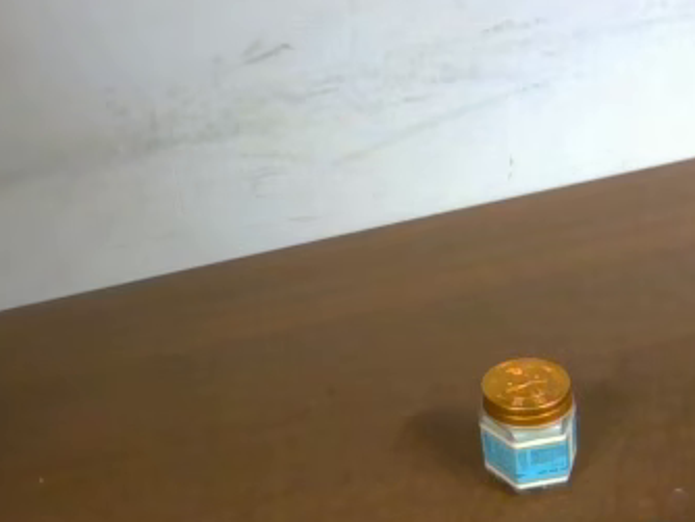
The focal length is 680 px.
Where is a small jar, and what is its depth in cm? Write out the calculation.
Pixel: (529, 446)
Endpoints: (528, 358), (528, 489)
Size in the image = 489 − 358 = 131 px
Actual size ≈ 6.1 cm
Distance = focal length × actual size / size in the image = 680 × 6.1 / 131 = 31.7 cm
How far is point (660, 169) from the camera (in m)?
0.59
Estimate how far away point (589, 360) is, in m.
0.39
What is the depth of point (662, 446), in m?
0.33
